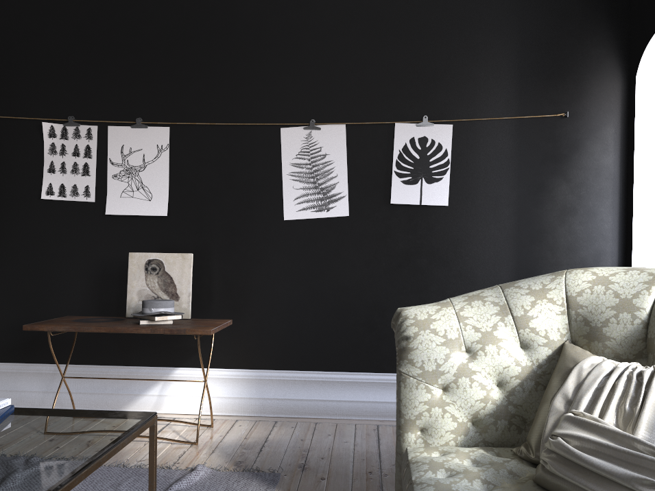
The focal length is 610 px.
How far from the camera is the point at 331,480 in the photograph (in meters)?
3.11

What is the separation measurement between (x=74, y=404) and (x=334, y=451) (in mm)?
1799

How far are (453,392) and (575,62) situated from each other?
2885 millimetres

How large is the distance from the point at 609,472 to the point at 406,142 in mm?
3011

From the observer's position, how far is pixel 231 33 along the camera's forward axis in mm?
4394

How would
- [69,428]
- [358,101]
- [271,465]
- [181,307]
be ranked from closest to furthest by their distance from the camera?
[69,428] < [271,465] < [181,307] < [358,101]

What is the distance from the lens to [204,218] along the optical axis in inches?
173

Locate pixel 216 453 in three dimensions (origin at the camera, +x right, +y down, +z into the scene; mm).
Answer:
(-643, 1205, 3497)

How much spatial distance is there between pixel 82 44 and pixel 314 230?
7.10 feet

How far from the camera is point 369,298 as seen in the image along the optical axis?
4305 mm

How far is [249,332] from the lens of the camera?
436 centimetres

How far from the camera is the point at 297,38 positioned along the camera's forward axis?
436cm

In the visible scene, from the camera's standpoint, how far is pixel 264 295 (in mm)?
4353

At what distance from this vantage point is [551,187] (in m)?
4.24

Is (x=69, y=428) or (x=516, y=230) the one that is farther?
(x=516, y=230)

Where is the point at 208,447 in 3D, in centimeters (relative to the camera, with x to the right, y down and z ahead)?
(-71, 121, 360)

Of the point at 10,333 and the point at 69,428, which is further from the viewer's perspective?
the point at 10,333

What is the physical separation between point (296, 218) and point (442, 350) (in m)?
2.12

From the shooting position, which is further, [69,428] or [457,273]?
[457,273]

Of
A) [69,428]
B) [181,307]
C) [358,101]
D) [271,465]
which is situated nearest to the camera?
[69,428]

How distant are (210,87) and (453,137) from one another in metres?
1.77

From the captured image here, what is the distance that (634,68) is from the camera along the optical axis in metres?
4.16

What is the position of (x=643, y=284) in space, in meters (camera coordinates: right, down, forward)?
(1.18, 0.14, 2.26)
